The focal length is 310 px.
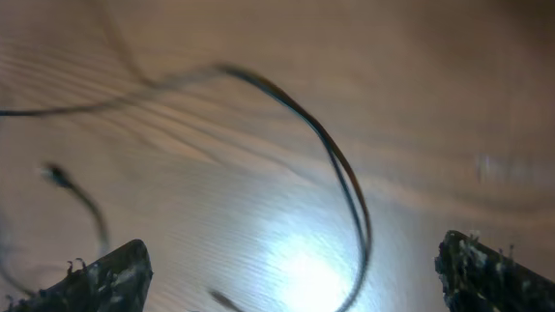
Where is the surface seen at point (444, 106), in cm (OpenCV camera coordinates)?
(11.7, -3.4, 21.5)

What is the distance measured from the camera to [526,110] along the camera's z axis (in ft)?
0.65

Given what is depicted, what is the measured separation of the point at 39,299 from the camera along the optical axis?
0.06 metres

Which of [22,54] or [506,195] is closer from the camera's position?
[506,195]

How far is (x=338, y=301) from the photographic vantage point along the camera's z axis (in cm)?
26.4

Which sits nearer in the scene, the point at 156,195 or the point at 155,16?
the point at 155,16

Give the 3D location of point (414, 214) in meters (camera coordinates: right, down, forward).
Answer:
(0.102, 0.044, 0.232)

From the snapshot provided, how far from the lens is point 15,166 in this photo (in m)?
0.42

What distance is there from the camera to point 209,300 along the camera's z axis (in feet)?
1.04

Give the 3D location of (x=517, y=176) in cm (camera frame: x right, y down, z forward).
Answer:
(16.0, 1.4, 20.3)

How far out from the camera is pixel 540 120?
7.68 inches

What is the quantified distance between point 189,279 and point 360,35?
0.923 feet

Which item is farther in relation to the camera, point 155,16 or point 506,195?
point 155,16

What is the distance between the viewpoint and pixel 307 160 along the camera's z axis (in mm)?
259

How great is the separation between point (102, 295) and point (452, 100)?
0.738 feet

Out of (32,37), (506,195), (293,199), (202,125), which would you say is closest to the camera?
(506,195)

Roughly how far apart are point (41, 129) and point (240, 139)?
277mm

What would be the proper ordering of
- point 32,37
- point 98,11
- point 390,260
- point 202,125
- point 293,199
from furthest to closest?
point 32,37
point 98,11
point 202,125
point 293,199
point 390,260

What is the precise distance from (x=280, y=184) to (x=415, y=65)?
140mm

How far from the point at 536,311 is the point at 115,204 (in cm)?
37.3

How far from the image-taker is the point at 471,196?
0.22 metres

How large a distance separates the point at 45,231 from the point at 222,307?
0.27 m

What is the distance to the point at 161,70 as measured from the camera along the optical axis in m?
0.30
